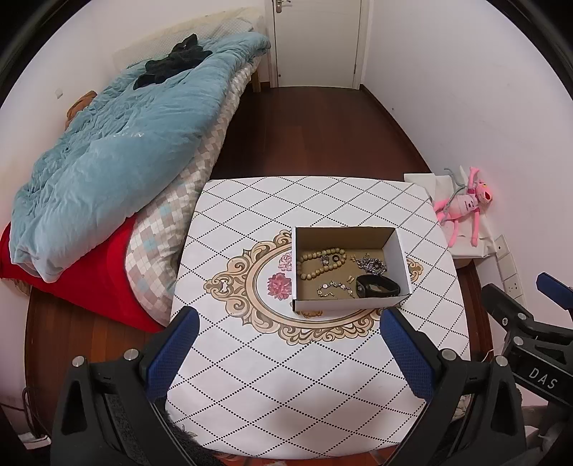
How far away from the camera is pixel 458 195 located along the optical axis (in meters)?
0.713

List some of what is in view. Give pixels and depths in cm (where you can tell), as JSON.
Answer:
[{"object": "silver chain bracelet", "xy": [326, 286]}, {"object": "open white cardboard box", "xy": [396, 251], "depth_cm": 34.0}, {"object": "dark metal chain", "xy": [372, 265]}, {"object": "pink plush toy", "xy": [465, 204], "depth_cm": 67.8}, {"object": "patterned table", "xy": [286, 375], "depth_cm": 29.7}, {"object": "blue quilt", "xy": [118, 143], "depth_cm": 35.1}]

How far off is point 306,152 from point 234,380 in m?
1.226

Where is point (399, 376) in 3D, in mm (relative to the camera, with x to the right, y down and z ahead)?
(186, 222, 282)

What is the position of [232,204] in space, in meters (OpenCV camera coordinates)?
(-0.122, -0.085, 0.466)

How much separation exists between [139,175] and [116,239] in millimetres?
142

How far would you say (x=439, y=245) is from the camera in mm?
403

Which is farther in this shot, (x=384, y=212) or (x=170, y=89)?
(x=170, y=89)

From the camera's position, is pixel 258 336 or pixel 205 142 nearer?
pixel 258 336

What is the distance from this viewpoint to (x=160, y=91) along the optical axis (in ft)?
2.529

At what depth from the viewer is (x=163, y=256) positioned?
40.7 cm

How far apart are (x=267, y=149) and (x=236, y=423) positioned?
1322mm

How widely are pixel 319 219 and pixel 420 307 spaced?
26.6cm

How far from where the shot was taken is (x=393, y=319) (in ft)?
0.311

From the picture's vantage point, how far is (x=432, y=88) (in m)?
0.798

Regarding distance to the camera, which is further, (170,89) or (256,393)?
(170,89)

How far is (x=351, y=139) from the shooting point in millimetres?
1314

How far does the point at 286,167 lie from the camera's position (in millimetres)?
1168
